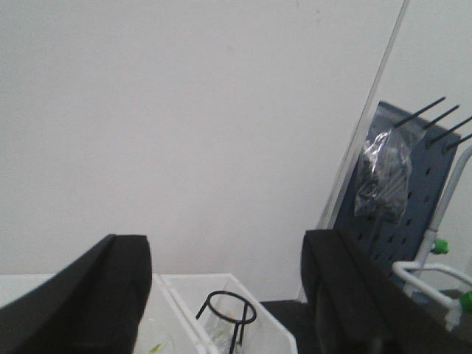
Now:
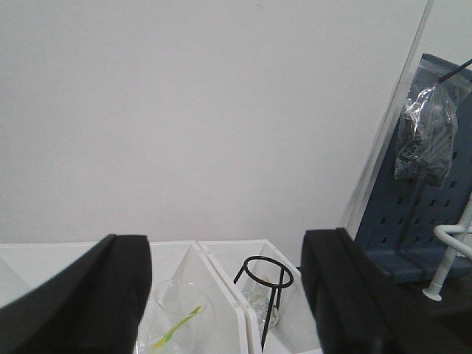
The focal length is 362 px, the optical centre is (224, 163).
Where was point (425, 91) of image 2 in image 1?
[382, 135]
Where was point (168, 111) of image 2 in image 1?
[138, 143]
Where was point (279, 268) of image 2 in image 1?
[243, 303]
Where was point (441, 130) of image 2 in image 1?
[397, 171]
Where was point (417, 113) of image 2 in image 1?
[375, 155]
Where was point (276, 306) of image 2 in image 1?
[238, 342]
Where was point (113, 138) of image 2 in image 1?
[79, 167]
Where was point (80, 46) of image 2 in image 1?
[52, 75]
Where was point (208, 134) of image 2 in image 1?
[177, 167]
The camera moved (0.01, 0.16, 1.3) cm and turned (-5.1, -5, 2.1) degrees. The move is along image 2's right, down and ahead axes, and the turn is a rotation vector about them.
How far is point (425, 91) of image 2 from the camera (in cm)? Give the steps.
Same point in image 1: (382, 135)
Lens distortion: small
With the camera's turn undone = (382, 135) rotated by (5.1, 5, -2.1) degrees = (422, 94)
Disparity in x = 422 - 425 = -3 px, too small to triangulate
Depth by eye ≈ 80.3 cm
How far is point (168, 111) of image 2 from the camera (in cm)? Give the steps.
Same point in image 1: (138, 143)
Lens distortion: small
With the camera's turn undone = (138, 143) rotated by (5.1, 5, -2.1) degrees = (169, 114)
Disparity in y = 114 - 111 = 3 px, too small to triangulate
Depth by eye ≈ 59.9 cm
